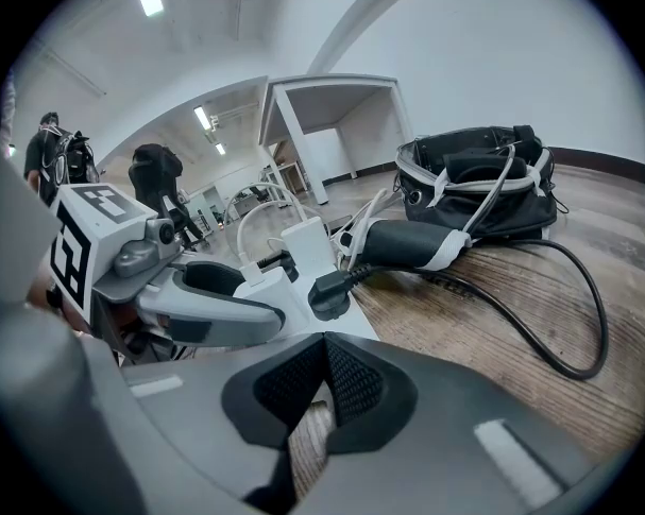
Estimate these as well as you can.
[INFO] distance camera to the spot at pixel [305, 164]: 31.4 inches
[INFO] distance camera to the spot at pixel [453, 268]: 6.0 inches
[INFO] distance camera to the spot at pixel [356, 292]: 7.4 inches
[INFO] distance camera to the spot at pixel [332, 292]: 5.1 inches
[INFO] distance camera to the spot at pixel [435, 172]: 15.6 inches
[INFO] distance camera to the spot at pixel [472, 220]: 4.6 inches
